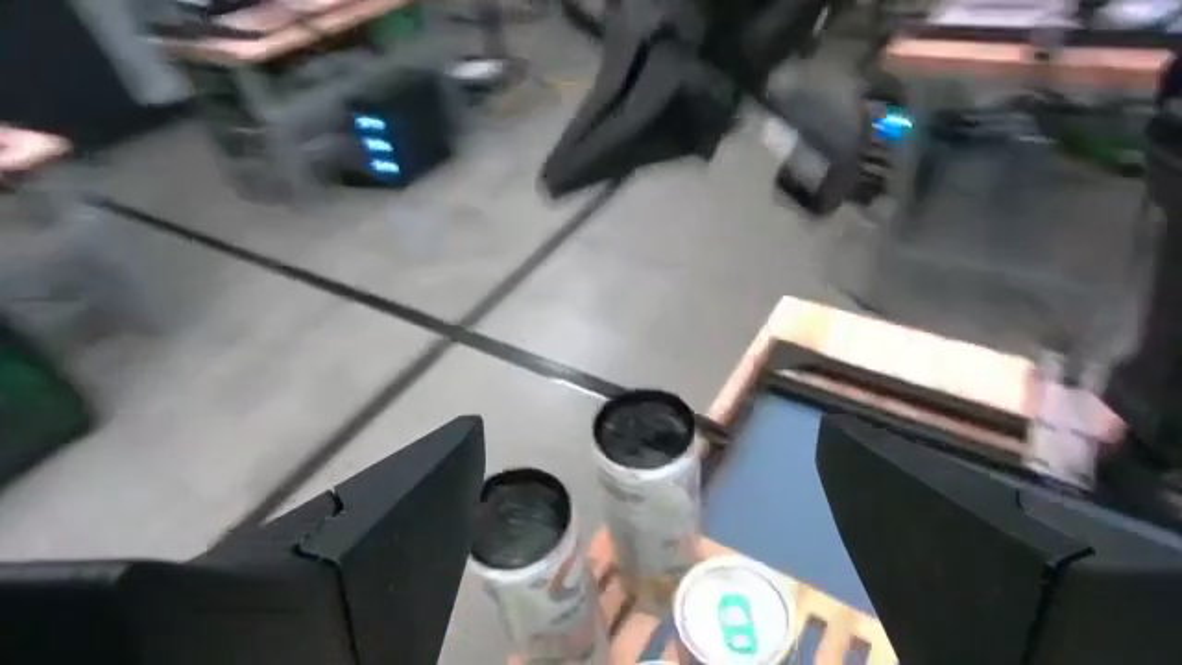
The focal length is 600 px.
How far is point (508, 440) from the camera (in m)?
1.80
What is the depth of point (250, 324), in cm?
242.9
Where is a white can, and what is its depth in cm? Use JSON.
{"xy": [527, 560], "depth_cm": 27.5}
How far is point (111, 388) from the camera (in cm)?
222.1
